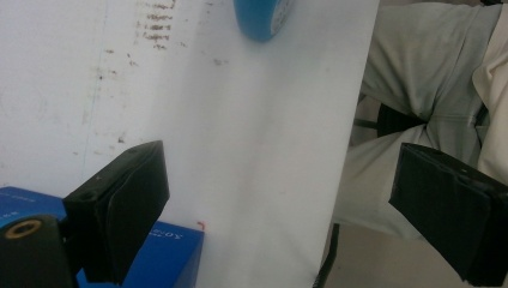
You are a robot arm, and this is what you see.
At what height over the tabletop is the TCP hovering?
18 cm

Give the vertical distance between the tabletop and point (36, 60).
0 cm

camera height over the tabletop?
30 cm

